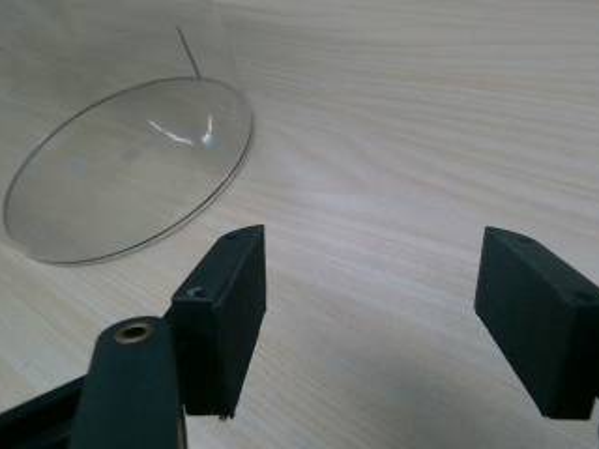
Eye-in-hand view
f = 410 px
Looking at pixel (283, 79) and pixel (523, 174), the camera sits closer to pixel (523, 174).
The depth gap between pixel (233, 92) and the farther pixel (199, 53) is 4.0 cm.
In this image, the depth of pixel (21, 223) is roughly 22.0 cm.
The distance between the camera and pixel (240, 130) comes out to 22.4 cm.
Measured in 3D, the distance from pixel (233, 92) to pixel (199, 53) is 6.3 cm.
The segment joining pixel (21, 223) and pixel (240, 130) has a length of 12.2 cm.
The real-world distance between pixel (29, 221) and pixel (523, 174) is approximately 23.8 cm.
